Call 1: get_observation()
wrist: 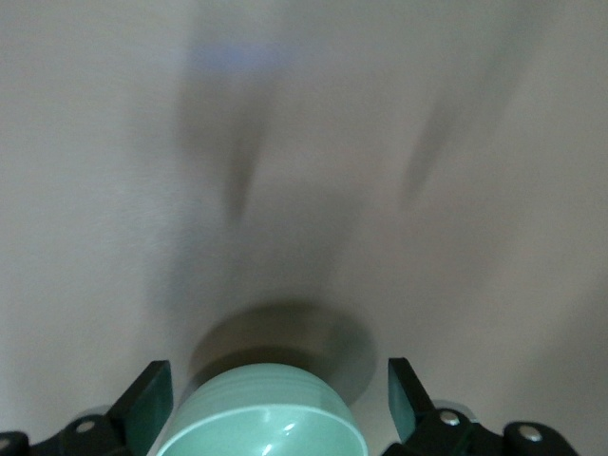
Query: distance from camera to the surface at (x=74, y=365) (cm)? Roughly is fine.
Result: Around 24 cm.
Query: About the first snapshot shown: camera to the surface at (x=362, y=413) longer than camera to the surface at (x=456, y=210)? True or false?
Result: true
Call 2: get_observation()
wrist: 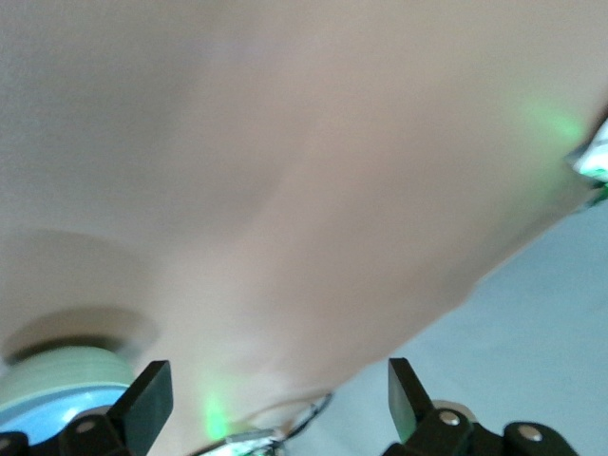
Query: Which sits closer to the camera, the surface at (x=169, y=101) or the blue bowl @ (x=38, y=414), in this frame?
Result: The surface at (x=169, y=101), I think.
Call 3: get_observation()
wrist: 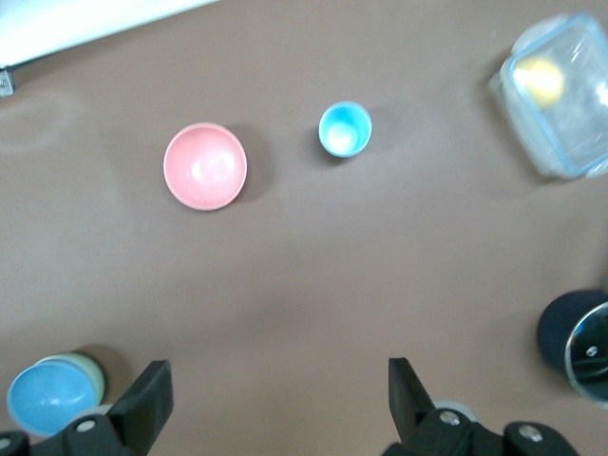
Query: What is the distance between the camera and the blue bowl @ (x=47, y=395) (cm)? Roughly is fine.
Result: The camera is 65 cm from the blue bowl @ (x=47, y=395).
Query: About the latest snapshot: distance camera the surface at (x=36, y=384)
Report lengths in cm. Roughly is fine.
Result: 64 cm from the camera.
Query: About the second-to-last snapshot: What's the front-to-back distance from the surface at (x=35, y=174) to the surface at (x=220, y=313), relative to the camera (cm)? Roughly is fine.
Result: The surface at (x=220, y=313) is farther by 20 cm.
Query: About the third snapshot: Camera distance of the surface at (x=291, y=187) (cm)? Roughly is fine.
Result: It's roughly 63 cm from the lens.
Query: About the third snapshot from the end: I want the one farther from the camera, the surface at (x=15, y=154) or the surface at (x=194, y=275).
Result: The surface at (x=194, y=275) is further.
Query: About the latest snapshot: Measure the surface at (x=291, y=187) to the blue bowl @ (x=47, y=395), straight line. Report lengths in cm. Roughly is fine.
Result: Around 57 cm, point to point.
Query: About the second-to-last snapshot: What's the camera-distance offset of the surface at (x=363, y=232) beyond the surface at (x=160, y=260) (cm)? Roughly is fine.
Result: Something like 8 cm.
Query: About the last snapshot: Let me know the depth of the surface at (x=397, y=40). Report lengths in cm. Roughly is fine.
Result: About 60 cm from the camera.
